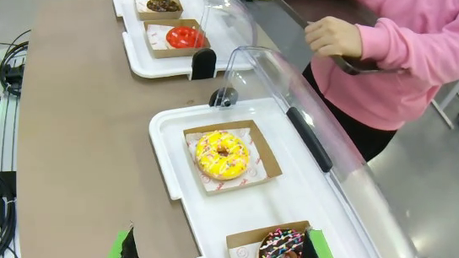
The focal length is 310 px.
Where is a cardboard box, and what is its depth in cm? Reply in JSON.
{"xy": [146, 15], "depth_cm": 76.5}
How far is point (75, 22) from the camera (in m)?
0.745
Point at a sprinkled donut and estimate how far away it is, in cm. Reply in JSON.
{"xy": [281, 249], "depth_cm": 41.9}
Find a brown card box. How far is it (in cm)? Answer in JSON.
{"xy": [269, 162], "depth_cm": 53.3}
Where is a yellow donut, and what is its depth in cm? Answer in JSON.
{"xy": [223, 156], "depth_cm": 51.3}
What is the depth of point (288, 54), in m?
2.506
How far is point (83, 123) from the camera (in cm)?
54.5
